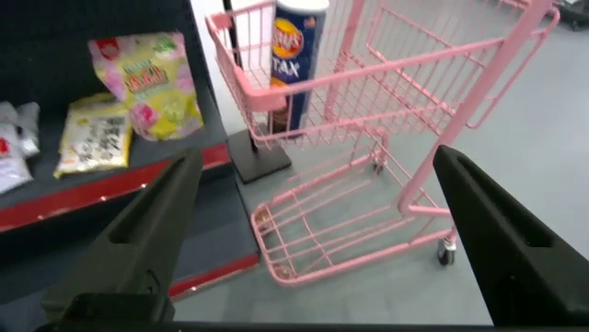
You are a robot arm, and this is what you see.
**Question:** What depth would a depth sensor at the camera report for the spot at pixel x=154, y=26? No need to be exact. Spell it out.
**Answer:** seventy centimetres

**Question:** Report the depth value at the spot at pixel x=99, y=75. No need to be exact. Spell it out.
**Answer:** fifty-six centimetres

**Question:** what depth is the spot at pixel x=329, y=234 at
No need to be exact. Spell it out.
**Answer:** one hundred seven centimetres

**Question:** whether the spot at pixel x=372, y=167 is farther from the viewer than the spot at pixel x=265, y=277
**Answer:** yes

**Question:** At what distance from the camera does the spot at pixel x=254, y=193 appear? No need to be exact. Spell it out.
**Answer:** one hundred twenty-two centimetres

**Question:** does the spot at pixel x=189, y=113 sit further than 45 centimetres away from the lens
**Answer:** yes

